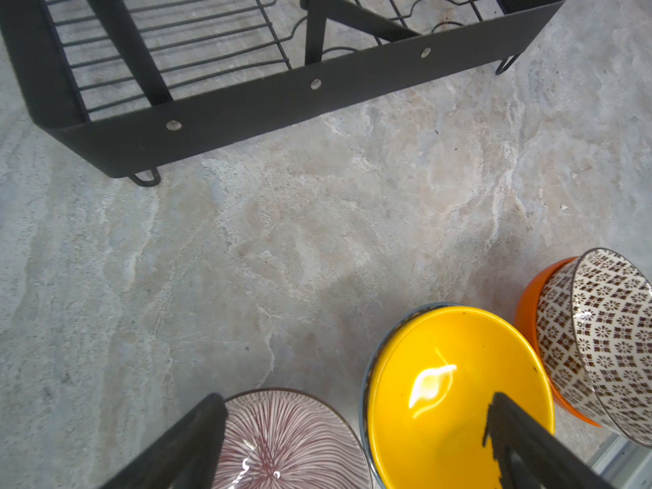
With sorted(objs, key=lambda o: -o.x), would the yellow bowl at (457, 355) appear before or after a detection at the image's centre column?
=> before
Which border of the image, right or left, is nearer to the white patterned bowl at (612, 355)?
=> right
